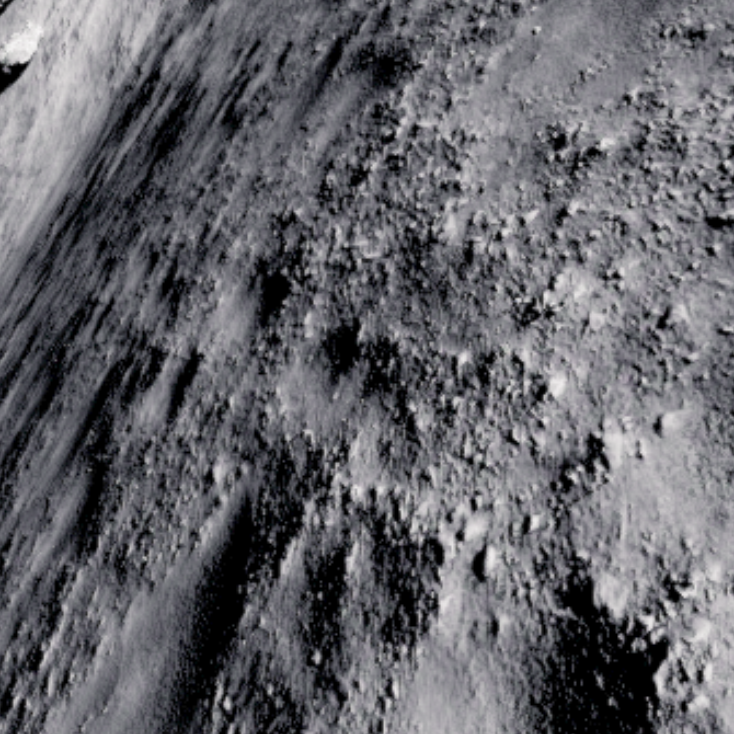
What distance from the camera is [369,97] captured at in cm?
571

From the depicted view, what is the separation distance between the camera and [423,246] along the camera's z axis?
3685 millimetres

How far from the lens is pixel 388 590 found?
2.49 meters

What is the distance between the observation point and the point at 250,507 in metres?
3.50

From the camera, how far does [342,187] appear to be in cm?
502

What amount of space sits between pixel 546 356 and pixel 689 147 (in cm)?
96

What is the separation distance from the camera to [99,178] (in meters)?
18.7

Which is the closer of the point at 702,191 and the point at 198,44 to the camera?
the point at 702,191

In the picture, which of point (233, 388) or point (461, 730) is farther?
point (233, 388)

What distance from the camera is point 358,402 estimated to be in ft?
10.9

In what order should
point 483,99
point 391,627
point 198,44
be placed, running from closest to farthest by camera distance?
point 391,627
point 483,99
point 198,44

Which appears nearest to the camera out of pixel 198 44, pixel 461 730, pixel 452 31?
pixel 461 730

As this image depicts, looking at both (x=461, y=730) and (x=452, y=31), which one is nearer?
(x=461, y=730)

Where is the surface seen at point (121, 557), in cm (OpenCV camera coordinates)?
(-152, 119, 434)

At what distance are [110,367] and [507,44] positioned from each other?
16.1 ft

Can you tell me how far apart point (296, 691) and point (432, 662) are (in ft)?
2.08

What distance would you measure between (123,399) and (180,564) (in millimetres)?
2846

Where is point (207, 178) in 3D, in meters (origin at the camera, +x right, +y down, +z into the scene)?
(-1.95, -2.29, 8.72)

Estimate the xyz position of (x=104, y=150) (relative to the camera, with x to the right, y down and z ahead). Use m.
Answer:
(-8.03, -6.60, 21.95)

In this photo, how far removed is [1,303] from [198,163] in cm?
1447

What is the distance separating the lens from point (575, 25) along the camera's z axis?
383cm

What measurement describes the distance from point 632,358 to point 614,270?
433 mm

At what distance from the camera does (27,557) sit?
18.9 ft
